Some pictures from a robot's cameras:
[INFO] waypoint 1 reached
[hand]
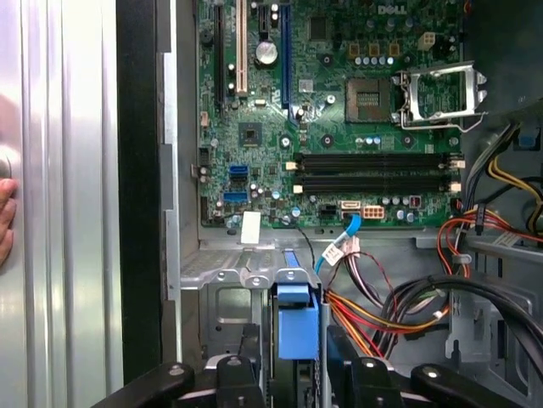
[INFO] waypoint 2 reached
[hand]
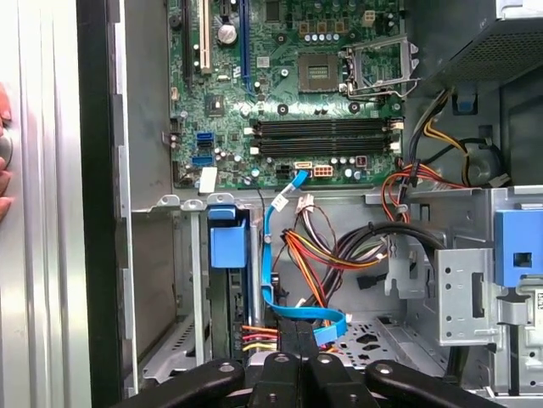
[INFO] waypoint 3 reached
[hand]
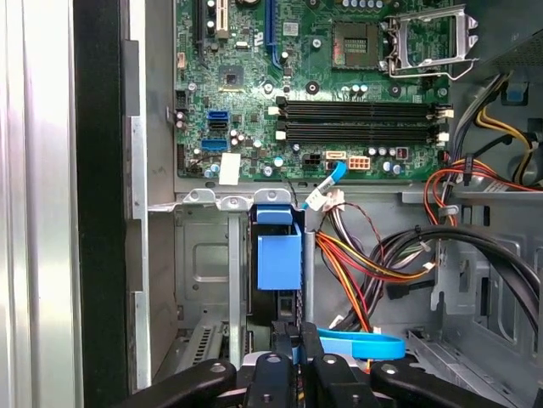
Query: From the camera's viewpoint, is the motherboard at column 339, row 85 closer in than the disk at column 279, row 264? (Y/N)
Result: N
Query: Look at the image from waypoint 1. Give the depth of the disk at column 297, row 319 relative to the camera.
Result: 0.175 m
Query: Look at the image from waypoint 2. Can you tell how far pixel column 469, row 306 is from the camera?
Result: 0.211 m
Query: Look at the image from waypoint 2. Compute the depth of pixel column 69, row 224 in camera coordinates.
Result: 0.386 m
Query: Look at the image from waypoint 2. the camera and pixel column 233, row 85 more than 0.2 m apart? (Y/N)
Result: Y
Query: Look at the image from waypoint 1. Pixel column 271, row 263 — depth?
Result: 0.212 m
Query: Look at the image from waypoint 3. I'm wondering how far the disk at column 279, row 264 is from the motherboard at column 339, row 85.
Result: 0.205 m
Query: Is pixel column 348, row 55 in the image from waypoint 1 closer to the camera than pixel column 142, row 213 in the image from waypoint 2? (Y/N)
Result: N
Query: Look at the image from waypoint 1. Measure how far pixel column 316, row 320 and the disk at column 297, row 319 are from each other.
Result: 0.011 m
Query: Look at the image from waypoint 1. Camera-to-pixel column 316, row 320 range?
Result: 0.176 m
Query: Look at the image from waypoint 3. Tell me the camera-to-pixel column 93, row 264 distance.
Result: 0.142 m
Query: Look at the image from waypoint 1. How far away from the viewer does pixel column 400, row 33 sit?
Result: 0.308 m
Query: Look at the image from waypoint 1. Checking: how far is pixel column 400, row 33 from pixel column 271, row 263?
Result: 0.249 m
